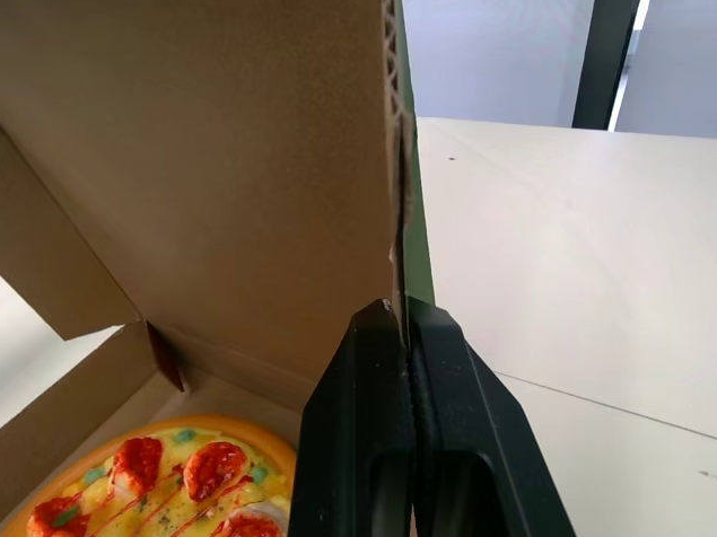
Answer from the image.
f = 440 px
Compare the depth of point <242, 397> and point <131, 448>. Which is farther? point <242, 397>
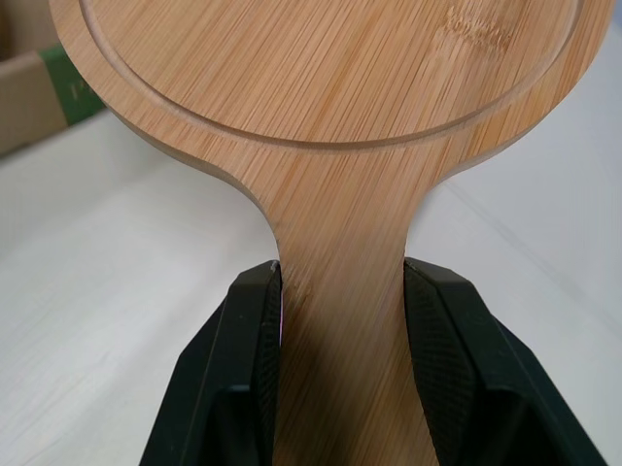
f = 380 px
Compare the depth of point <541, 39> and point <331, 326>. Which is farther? point <541, 39>
